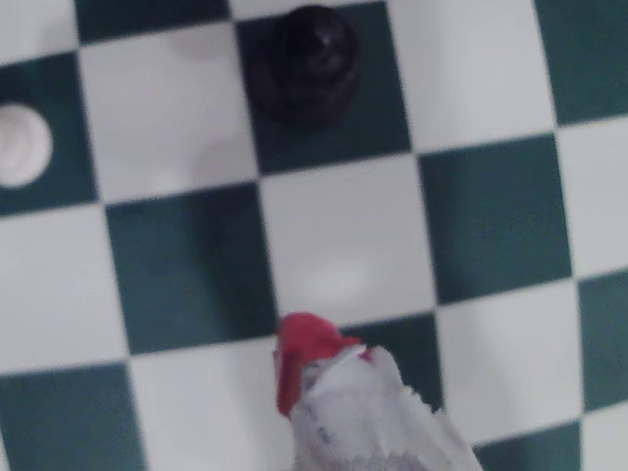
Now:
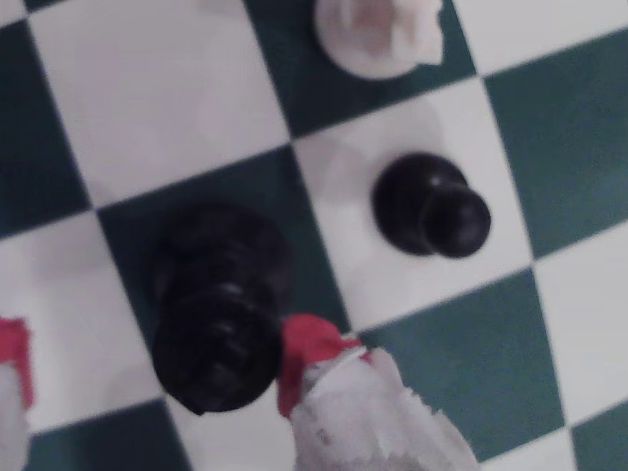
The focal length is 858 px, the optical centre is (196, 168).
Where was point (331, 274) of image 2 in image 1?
out of view
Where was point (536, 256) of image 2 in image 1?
out of view
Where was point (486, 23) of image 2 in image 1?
out of view
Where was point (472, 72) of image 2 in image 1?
out of view
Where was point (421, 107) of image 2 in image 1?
out of view
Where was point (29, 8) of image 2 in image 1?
out of view
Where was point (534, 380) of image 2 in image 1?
out of view
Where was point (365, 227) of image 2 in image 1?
out of view
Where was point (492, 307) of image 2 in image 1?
out of view
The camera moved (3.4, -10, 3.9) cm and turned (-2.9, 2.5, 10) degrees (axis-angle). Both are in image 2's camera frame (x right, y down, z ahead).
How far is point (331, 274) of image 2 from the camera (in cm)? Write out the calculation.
Match in image 1: out of view, so can't triangulate
Depth by eye ≈ 15.3 cm
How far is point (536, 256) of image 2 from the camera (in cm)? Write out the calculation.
Match in image 1: out of view, so can't triangulate
Depth by eye ≈ 15.2 cm
